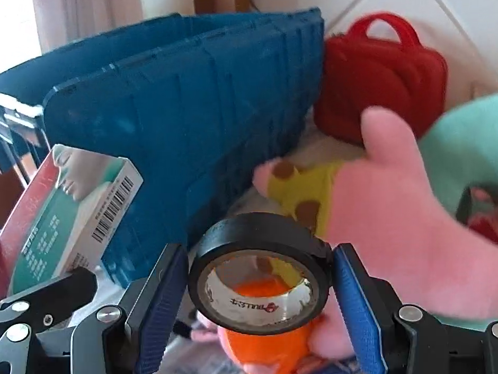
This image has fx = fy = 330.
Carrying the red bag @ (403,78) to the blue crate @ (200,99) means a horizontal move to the left in the frame.
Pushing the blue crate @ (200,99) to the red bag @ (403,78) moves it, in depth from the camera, farther
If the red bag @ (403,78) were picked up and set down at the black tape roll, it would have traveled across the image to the left.
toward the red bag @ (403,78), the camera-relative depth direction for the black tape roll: farther
